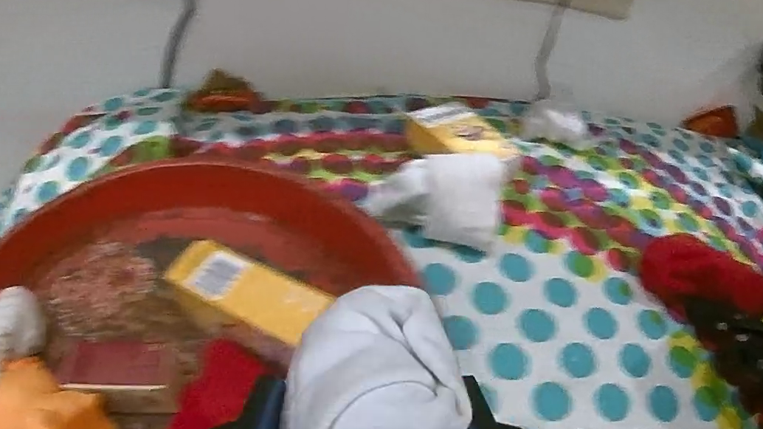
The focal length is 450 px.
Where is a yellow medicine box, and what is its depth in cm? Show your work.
Pixel: (448, 128)
Edges: (405, 125), (500, 133)
Apparent span = √((500 - 405)² + (133 - 125)²) = 95 px
Actual span ≈ 7.9 cm
Distance = focal length × actual span / apparent span = 450 × 7.9 / 95 = 37.4 cm
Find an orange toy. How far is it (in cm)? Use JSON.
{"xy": [42, 422], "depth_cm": 16.2}
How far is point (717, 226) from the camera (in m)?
0.326
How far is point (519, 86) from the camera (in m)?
0.424
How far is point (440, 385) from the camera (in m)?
0.102
